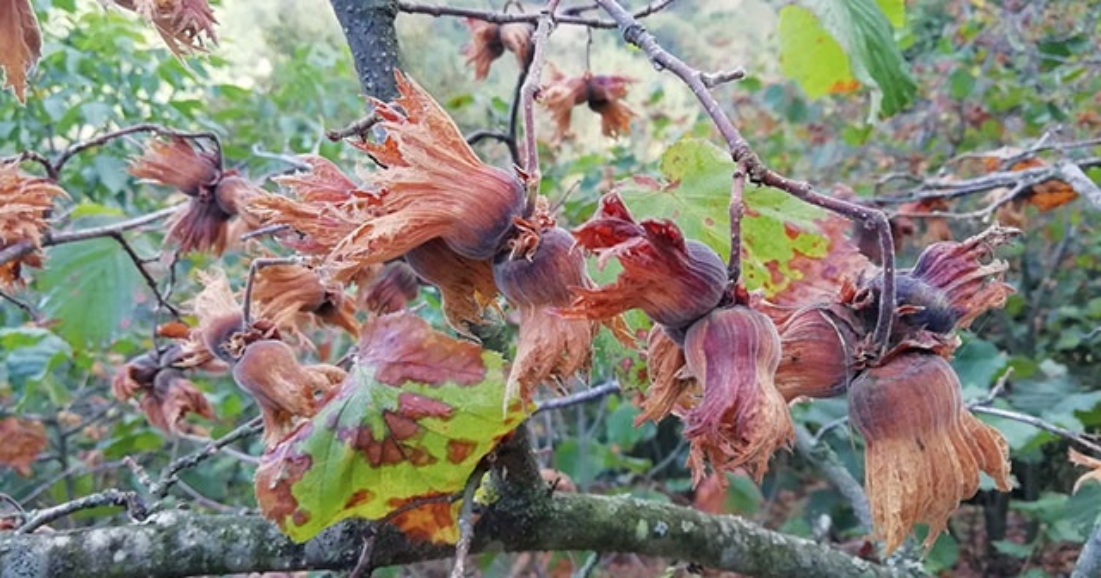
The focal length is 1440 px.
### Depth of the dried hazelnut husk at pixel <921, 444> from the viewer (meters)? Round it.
It's about 0.33 m away.

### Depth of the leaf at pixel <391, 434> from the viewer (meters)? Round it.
It's about 0.39 m away.

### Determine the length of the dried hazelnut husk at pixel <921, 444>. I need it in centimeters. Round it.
Roughly 4 cm at its longest.

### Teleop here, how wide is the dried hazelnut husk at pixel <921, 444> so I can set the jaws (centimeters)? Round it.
The dried hazelnut husk at pixel <921, 444>: about 3 cm.

